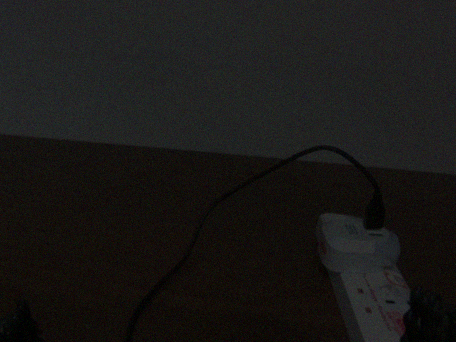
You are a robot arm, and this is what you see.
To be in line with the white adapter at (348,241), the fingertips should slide 119 mm to the right.
